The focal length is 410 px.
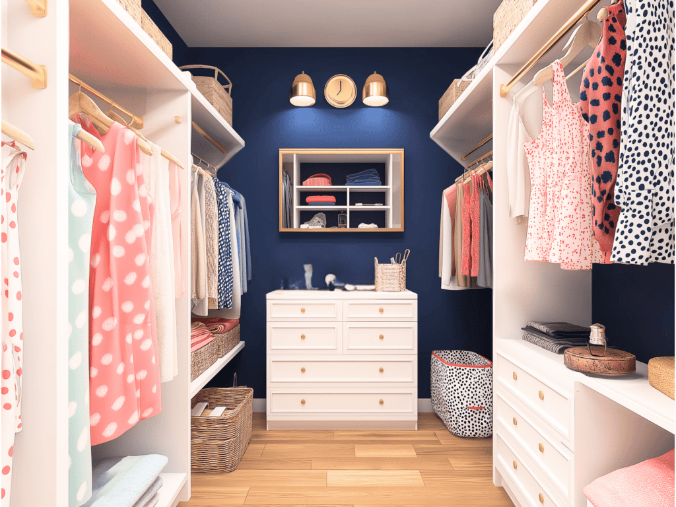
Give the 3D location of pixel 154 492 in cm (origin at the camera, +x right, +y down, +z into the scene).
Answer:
(-75, 97, 167)

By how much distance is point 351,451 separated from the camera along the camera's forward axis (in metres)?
2.44

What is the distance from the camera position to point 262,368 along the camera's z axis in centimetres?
323

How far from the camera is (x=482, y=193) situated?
2488mm

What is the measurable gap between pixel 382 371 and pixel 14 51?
241 centimetres

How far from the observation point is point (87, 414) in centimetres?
118

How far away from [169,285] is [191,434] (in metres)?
1.06

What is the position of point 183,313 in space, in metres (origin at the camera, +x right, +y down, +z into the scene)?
(-0.75, 0.29, 2.00)

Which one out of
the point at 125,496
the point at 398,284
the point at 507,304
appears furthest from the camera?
the point at 398,284

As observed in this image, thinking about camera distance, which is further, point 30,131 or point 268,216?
point 268,216

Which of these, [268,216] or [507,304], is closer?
[507,304]

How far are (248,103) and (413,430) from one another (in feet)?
8.98

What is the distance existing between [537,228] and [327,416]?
184 centimetres

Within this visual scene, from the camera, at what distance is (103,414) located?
127cm

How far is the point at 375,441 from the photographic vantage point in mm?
2568

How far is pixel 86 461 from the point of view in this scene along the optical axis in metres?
1.18

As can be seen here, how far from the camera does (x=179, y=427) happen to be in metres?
1.93

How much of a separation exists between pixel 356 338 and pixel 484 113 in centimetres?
172

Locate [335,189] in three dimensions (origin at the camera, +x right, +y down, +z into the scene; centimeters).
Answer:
(-2, -50, 318)

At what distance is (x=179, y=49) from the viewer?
3070 mm

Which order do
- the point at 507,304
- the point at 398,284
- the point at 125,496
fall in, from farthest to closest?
1. the point at 398,284
2. the point at 507,304
3. the point at 125,496

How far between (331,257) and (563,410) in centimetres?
209

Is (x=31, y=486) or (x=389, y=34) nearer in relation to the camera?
(x=31, y=486)
